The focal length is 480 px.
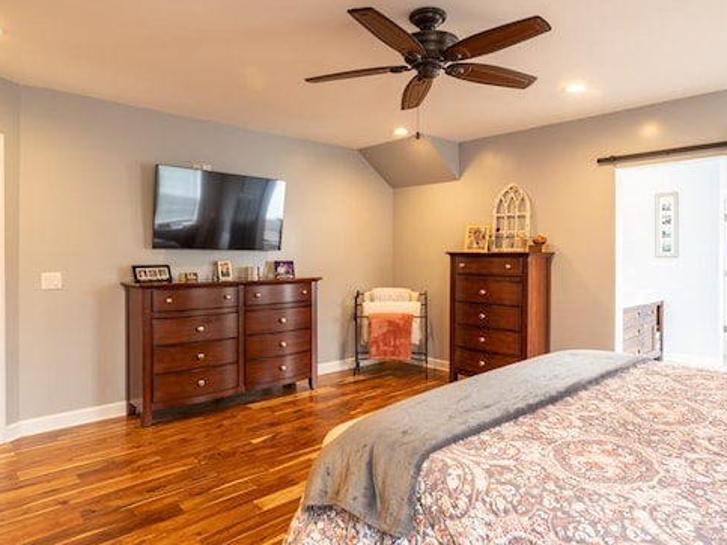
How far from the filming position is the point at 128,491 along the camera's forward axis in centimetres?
267

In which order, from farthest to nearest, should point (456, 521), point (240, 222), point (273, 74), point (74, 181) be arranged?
point (240, 222)
point (74, 181)
point (273, 74)
point (456, 521)

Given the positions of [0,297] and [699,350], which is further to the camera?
[699,350]

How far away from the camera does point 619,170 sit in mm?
3924

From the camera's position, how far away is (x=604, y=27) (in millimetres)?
2410

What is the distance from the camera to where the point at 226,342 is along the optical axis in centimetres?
399

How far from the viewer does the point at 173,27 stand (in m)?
2.49

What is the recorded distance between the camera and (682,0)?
213 centimetres

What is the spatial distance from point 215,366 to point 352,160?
2713 mm

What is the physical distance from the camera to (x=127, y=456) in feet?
10.2

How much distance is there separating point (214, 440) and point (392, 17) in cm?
287

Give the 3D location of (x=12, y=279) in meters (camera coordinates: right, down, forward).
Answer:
(-2.41, 0.04, 3.42)

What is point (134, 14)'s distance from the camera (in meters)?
2.36

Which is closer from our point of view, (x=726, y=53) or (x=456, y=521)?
(x=456, y=521)

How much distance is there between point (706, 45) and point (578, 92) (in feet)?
2.91

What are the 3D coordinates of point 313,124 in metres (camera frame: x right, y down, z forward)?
(-0.44, -1.35, 4.35)

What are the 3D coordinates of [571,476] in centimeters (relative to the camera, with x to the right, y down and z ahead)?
(56, 55, 128)

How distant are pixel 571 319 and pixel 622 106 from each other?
1837 millimetres

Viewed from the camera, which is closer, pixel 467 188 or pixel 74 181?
pixel 74 181

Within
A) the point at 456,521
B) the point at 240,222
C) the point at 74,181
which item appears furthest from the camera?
the point at 240,222

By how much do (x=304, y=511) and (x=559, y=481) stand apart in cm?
86

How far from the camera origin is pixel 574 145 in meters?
4.18

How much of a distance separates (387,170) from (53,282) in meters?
3.41
